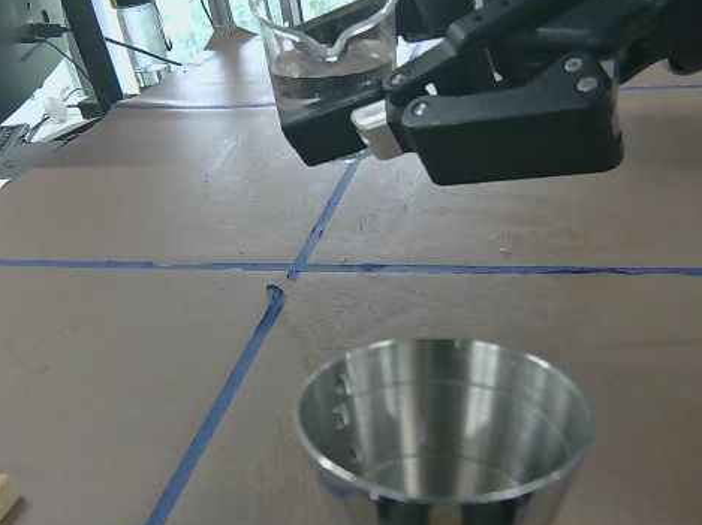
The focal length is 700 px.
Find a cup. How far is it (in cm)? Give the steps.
Position in the image: (306, 14)
Endpoints: (263, 43), (394, 7)
Apparent span = sqrt((394 - 263)^2 + (43 - 7)^2) = 136 px
Physical span: about 4.5 cm
Distance from the camera = focal length * physical span / apparent span = 700 * 4.5 / 136 = 23.2 cm
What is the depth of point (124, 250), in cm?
62.4
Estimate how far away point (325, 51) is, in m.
0.223
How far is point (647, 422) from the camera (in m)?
0.382
